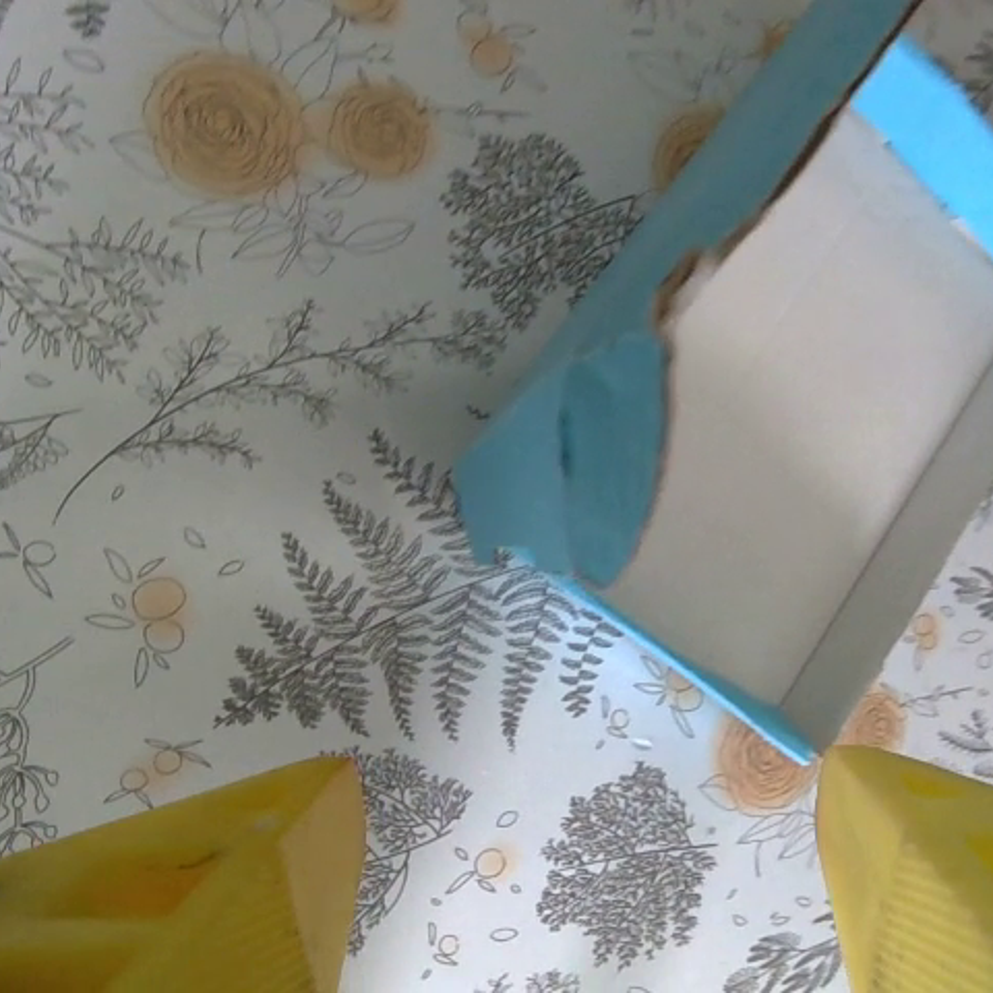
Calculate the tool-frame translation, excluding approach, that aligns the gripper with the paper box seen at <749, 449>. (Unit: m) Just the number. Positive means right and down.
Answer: 0.056, 0.031
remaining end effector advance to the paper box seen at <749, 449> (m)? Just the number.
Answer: 0.180
